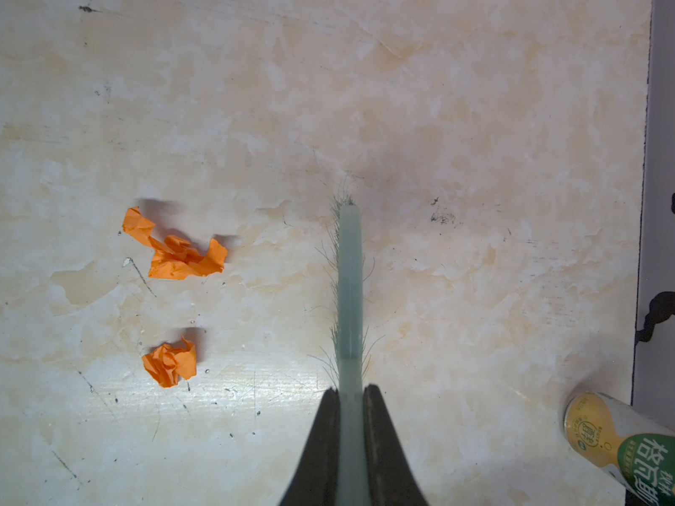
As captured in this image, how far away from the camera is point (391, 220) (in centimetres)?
26.2

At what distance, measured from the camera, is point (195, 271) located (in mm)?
214

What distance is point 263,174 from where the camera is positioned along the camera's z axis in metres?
0.241

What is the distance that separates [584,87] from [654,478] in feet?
1.145

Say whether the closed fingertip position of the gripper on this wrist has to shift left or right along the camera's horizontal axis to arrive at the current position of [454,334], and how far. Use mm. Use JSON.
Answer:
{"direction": "right", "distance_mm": 112}

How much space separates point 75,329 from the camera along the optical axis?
0.732ft

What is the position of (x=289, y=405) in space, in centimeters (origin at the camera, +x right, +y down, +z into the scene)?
(-4.0, 12.2, 25.2)

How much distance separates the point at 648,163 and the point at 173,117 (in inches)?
22.54

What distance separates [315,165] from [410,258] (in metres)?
0.119

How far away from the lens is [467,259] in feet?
0.908

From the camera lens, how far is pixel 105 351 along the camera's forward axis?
0.227 m

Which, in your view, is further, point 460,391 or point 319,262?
point 460,391

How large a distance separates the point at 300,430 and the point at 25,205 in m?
0.264

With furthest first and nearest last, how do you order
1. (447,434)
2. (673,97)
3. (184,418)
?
(673,97)
(447,434)
(184,418)

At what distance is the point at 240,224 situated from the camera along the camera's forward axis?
24.0cm

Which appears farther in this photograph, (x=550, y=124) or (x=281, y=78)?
(x=550, y=124)

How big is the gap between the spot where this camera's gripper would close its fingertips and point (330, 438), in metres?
0.024

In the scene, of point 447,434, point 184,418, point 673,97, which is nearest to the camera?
point 184,418

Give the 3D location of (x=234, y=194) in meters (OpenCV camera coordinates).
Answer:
(-0.085, -0.046, 0.238)

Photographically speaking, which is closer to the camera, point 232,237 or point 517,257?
point 232,237

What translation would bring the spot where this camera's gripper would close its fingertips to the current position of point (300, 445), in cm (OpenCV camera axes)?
(-3.5, 10.9, 15.9)

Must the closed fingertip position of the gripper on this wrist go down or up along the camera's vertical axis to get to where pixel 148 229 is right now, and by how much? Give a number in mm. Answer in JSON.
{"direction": "up", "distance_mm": 63}

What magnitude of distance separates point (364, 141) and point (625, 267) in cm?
33.2

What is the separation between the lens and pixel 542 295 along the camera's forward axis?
0.294 metres

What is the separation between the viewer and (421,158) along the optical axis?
0.265 meters

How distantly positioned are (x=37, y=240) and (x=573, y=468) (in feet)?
1.756

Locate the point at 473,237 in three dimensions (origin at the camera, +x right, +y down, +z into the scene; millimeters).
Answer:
(137, -15, 277)
